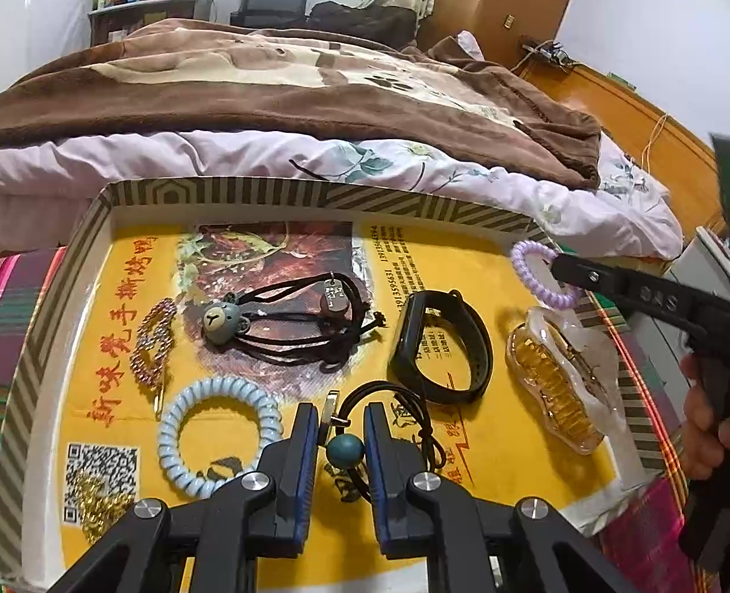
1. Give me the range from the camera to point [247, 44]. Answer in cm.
81.4 cm
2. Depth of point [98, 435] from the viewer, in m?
0.113 m
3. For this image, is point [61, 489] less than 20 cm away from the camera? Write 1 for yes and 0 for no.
1
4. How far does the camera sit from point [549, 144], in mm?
877 mm
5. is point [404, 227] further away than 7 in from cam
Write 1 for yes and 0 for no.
1
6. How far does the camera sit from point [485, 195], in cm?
51.0 cm
